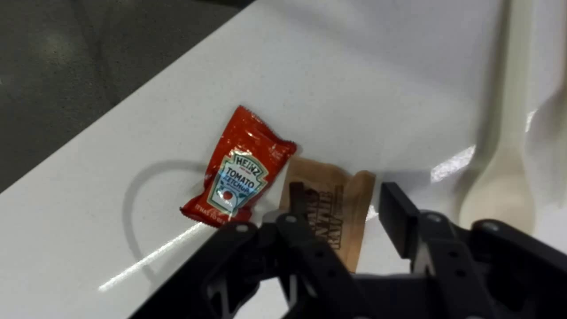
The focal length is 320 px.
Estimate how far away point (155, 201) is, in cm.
20.1
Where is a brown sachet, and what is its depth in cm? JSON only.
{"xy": [337, 191], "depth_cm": 18.2}
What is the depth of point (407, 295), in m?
0.088
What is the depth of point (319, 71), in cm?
17.5
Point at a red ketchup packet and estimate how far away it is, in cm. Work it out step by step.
Location: (253, 153)
Edge pixels: (211, 225), (267, 126)
Span in pixels = sqrt((267 - 211)**2 + (225 - 126)**2) = 114 px
True span ~ 6.6 cm
Depth = focal length * true span / span in pixels = 320 * 6.6 / 114 = 18.5 cm
